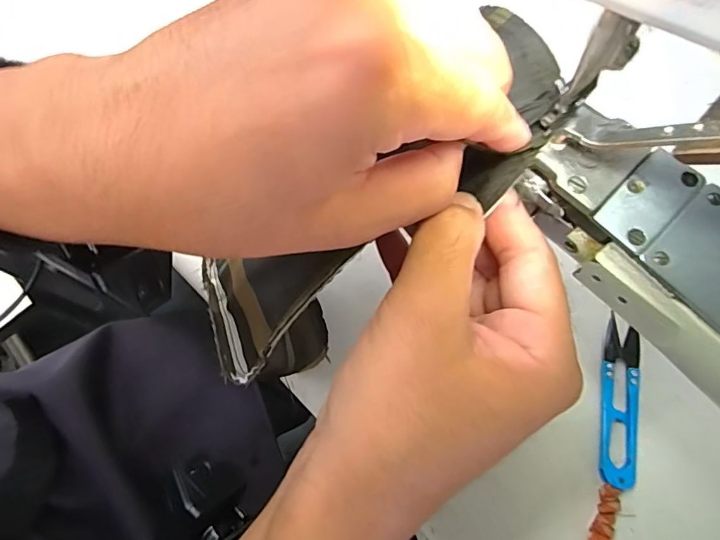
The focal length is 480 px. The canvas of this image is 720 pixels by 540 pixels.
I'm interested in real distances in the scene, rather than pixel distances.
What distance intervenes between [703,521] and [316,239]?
274 millimetres

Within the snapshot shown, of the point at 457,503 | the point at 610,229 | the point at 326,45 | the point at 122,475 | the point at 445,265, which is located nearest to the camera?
the point at 326,45

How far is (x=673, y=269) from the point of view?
0.173m

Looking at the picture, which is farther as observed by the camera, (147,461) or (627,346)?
(147,461)

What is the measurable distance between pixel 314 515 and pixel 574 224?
0.144 meters

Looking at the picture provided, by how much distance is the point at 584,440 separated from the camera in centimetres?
27.9

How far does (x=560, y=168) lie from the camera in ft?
0.602

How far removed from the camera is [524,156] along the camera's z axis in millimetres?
186

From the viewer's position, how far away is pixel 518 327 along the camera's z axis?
164 mm

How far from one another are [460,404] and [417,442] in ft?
0.057

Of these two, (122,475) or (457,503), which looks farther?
(122,475)

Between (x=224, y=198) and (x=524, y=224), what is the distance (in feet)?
0.379

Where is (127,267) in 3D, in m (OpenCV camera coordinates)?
(-0.095, -0.001, 0.196)

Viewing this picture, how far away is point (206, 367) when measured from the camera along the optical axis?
40.6cm

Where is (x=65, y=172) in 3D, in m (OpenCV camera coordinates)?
(-0.077, -0.026, 0.126)

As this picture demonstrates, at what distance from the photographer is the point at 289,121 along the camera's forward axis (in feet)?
0.356

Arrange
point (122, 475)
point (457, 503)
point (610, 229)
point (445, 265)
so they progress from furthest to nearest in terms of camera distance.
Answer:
point (122, 475)
point (457, 503)
point (610, 229)
point (445, 265)

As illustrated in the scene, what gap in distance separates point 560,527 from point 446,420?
6.86 inches

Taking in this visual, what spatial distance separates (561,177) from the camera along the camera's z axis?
0.183 meters

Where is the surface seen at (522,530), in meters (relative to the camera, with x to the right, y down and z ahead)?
(0.090, 0.145, 0.268)

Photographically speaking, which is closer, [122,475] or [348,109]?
[348,109]

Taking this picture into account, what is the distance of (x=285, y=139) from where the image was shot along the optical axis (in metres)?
0.111

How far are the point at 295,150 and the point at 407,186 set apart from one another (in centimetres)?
4.8
